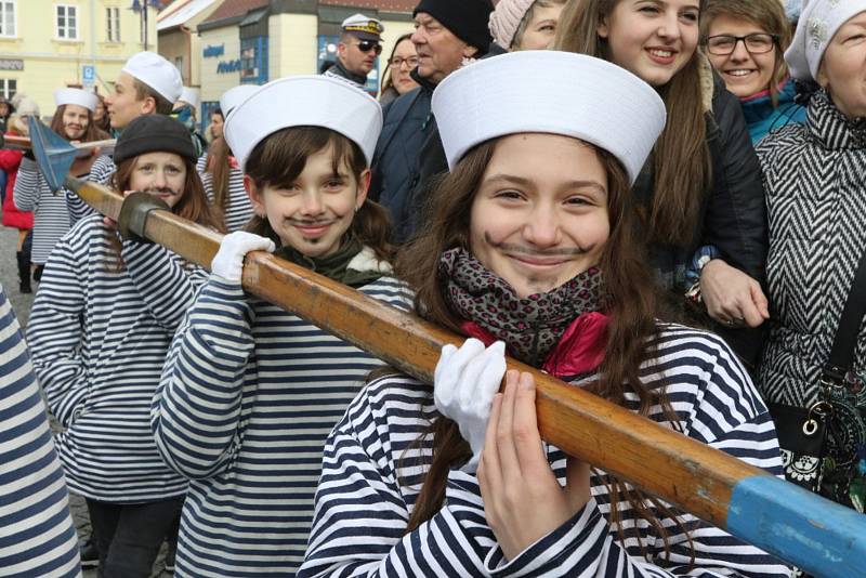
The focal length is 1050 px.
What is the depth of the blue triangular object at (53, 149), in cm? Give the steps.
Edges: (29, 117), (64, 187)
Physical size ≈ 36.7 cm
Apparent size = √((64 − 29)² + (187 − 117)²) = 78 px
Depth = focal length × physical size / apparent size = 1050 × 36.7 / 78 = 494.0 cm
